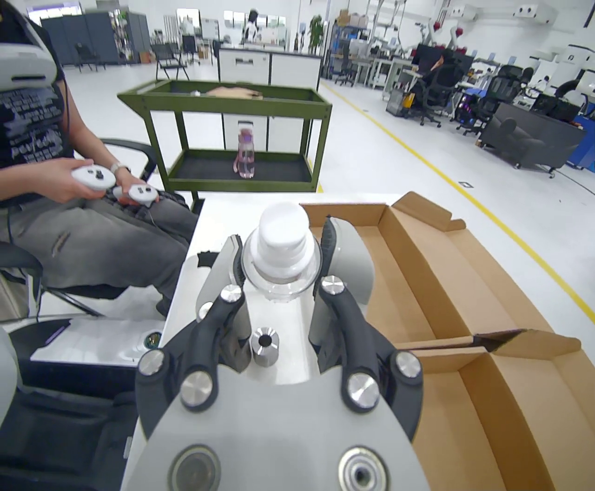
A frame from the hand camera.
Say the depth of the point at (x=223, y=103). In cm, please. 74.1 centimeters
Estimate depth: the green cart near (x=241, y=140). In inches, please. 39.2 inches
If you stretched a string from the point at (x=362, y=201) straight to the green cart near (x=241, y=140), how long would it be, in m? 0.651 meters
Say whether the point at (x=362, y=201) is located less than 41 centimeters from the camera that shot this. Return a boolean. false
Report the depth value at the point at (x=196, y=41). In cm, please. 516.5 centimeters
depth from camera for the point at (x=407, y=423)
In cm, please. 5.5 centimeters
